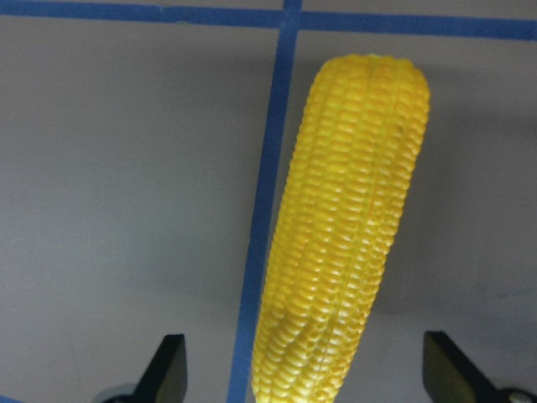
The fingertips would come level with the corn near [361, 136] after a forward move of 5 mm.
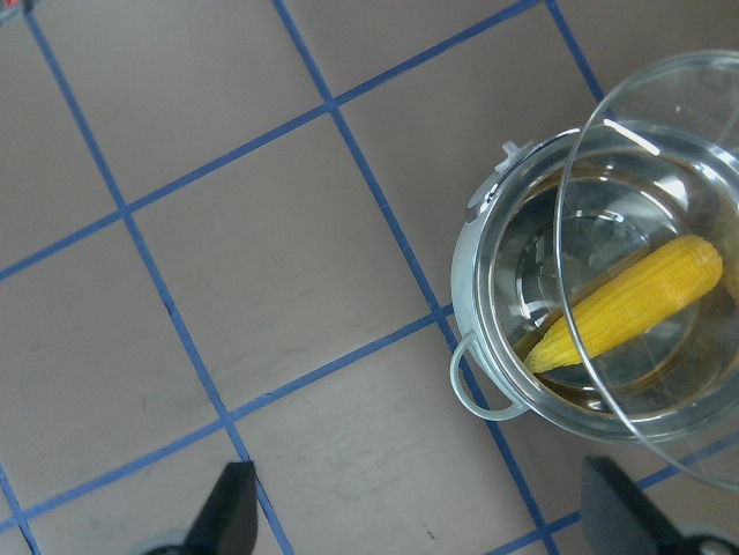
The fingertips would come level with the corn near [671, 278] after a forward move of 279 mm.
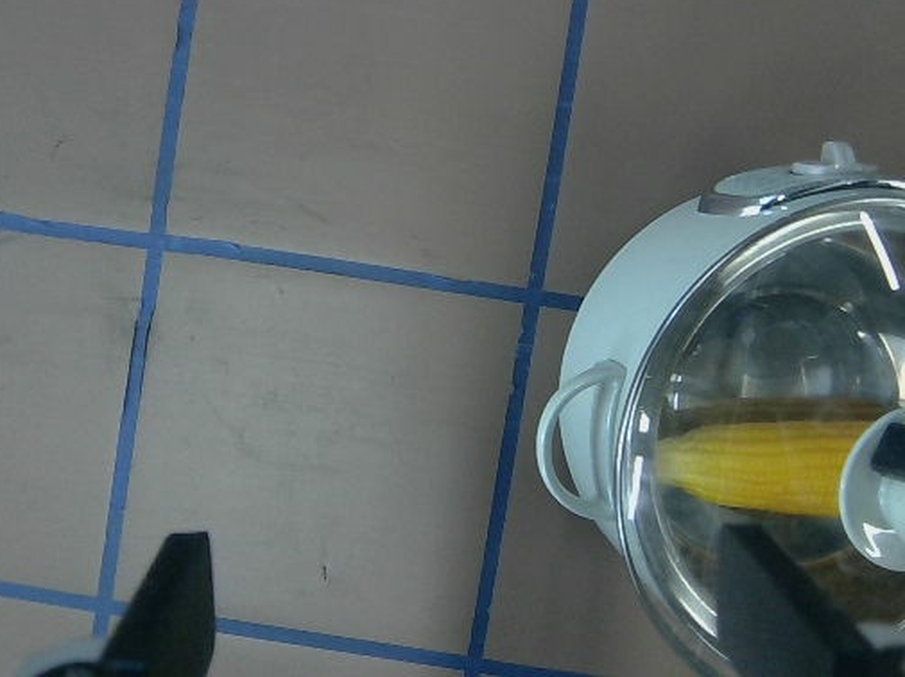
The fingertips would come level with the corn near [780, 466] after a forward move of 261 mm.
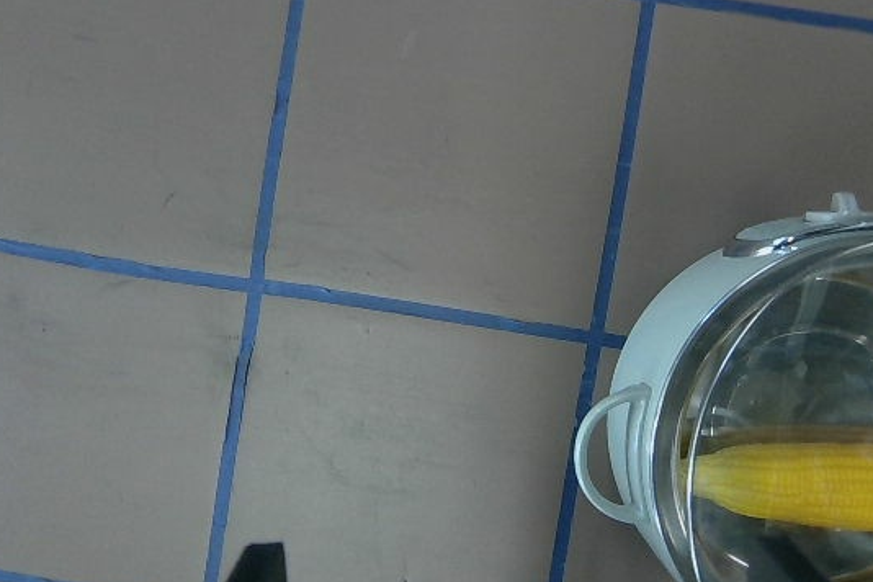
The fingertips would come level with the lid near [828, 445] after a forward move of 281 mm.
